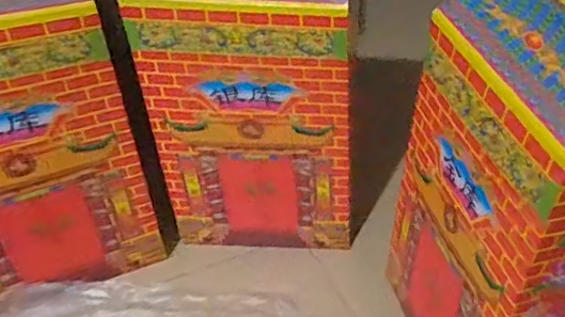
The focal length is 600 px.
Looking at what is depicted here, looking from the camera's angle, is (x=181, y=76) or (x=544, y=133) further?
(x=181, y=76)

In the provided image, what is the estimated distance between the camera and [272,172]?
3.520 ft

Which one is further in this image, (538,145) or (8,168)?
(8,168)

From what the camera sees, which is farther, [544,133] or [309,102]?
[309,102]

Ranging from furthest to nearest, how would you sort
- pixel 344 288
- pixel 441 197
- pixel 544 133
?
pixel 344 288, pixel 441 197, pixel 544 133

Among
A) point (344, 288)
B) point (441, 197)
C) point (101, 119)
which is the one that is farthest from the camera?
point (344, 288)

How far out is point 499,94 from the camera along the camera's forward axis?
0.606 m

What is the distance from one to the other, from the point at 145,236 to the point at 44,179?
20.0cm

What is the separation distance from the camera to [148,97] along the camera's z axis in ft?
3.255

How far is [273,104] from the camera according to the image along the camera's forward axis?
962 mm

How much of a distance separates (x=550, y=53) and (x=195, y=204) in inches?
27.88

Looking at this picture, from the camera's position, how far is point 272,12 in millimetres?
869

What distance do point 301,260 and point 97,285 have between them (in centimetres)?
34.7

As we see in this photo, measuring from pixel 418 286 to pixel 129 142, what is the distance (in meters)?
0.501

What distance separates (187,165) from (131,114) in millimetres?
135

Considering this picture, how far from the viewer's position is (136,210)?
1.088 m

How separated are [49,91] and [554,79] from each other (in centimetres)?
68.4

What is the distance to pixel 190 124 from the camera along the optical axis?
1013 mm

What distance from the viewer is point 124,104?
968 millimetres

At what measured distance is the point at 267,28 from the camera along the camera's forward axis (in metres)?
0.883

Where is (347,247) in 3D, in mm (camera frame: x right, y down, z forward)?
(127, 171, 1158)

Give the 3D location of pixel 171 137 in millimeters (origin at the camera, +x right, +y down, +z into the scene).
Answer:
(-173, -34, 1035)

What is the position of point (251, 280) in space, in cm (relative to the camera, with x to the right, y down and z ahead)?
(-5.1, 21.9, 111.1)
